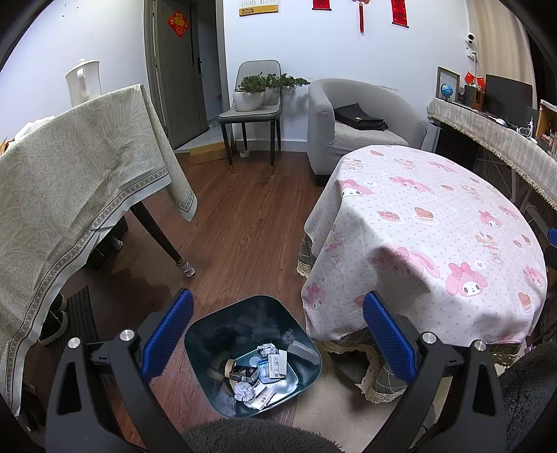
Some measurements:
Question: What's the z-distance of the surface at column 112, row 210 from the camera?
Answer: I'd estimate 14.6 inches.

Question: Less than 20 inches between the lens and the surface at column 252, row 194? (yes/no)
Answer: No.

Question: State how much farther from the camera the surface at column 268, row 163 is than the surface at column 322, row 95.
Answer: It's 23.4 inches deeper.

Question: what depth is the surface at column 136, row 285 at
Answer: 30.3 inches from the camera.

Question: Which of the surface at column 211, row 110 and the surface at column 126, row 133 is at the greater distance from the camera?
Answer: Looks like the surface at column 211, row 110.

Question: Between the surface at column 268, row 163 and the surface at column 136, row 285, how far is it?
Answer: Looks like 48.8 inches.

